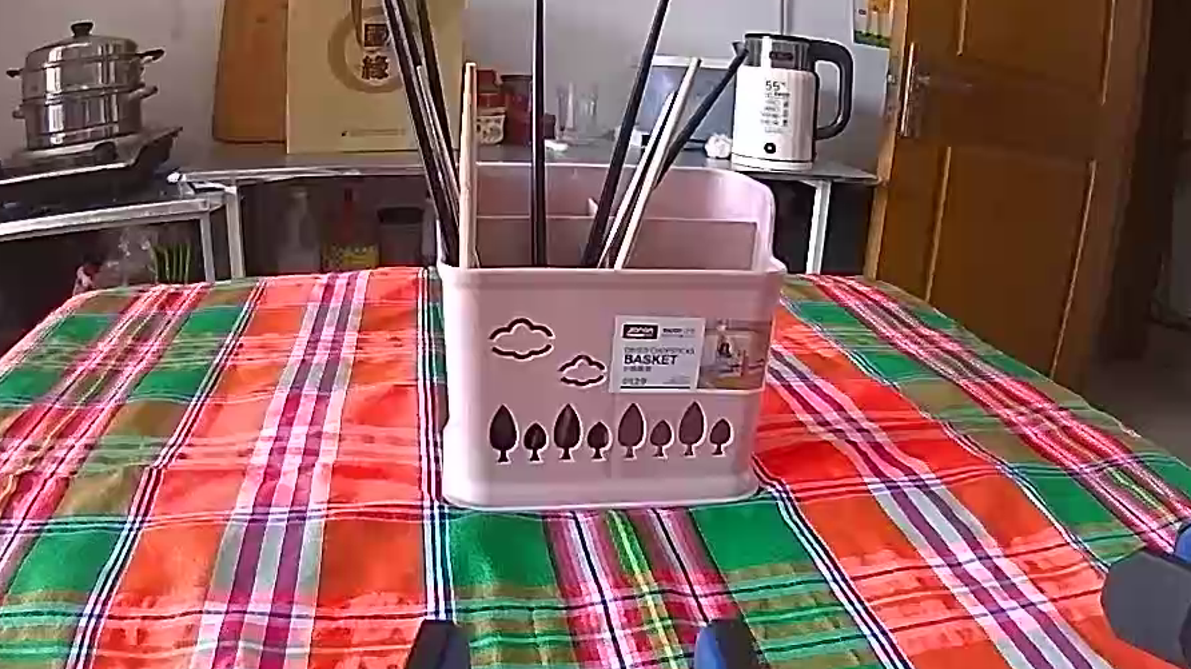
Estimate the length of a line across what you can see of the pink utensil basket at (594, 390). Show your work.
True size ≈ 13.8 cm
Edge pixels: (446, 337), (768, 337)
Size in pixels = 768 - 446 = 322 px
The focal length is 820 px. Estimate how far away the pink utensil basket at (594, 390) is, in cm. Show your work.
Distance from the camera = focal length · true size / size in pixels = 820 · 13.8 / 322 = 35.1 cm
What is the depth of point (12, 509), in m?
0.32
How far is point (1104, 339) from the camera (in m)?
2.73
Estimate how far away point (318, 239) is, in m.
1.52
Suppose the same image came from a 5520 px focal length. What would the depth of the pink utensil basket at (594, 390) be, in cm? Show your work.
Distance from the camera = focal length · true size / size in pixels = 5520 · 13.8 / 322 = 236.6 cm
